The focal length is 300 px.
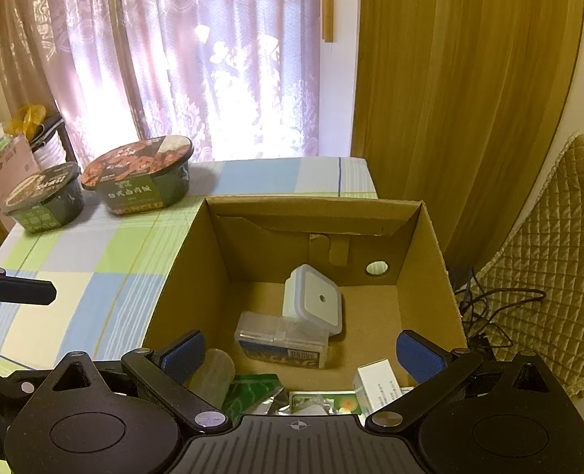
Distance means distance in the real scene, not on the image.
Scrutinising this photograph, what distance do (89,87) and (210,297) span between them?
58.17 inches

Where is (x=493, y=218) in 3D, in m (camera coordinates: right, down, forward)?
(0.527, -0.060, 0.668)

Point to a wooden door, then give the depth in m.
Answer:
[461, 82], 0.441 m

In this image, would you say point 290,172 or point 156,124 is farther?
point 156,124

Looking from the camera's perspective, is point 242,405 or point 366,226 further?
point 366,226

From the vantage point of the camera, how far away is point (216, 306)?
1.013ft

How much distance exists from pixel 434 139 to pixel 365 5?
29.3 cm

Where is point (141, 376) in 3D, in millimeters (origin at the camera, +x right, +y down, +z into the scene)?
(-41, 37, 69)

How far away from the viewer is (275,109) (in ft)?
4.341

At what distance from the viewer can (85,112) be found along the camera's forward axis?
121.4cm

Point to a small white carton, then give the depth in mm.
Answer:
[376, 384], 203 mm

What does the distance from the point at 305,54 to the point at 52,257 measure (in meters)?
1.182

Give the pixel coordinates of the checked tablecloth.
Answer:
(97, 263)

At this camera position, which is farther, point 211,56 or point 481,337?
point 211,56

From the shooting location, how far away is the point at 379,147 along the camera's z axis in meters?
0.555

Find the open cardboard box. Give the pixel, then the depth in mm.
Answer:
(432, 239), 233 mm

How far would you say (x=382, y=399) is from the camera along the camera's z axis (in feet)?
0.636

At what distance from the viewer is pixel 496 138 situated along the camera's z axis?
1.688ft

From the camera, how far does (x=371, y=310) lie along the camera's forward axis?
328 millimetres

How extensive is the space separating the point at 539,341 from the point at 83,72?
1.939 m

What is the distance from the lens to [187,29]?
103.6 cm

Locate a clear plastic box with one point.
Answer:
(283,340)
